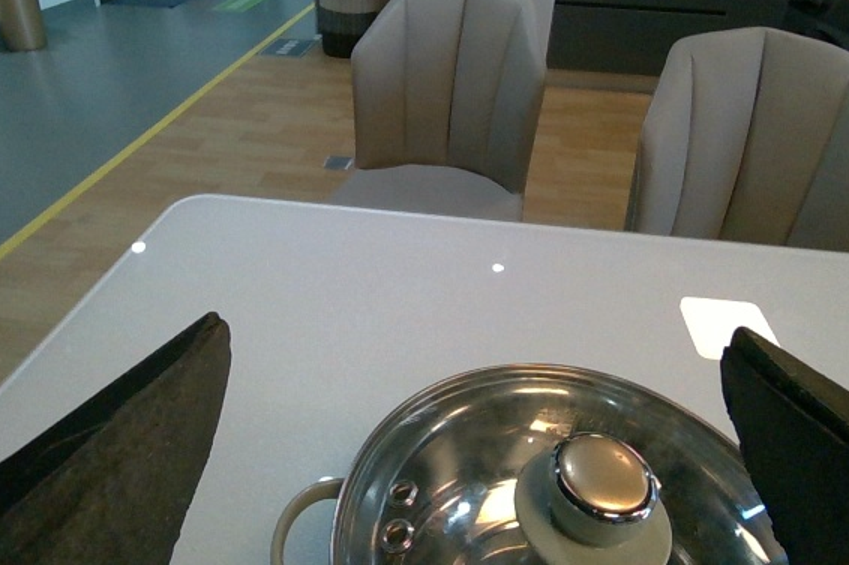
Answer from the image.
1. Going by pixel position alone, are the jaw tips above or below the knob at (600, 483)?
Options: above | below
above
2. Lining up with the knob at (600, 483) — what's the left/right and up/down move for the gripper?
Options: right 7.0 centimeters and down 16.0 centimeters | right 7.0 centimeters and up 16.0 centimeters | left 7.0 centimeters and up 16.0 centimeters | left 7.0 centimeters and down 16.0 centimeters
right 7.0 centimeters and down 16.0 centimeters
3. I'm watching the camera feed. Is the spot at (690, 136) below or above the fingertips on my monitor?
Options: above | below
above
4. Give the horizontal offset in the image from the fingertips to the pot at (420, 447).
left 0.7 centimeters
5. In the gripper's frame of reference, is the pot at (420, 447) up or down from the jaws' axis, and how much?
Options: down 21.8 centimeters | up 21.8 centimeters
down 21.8 centimeters
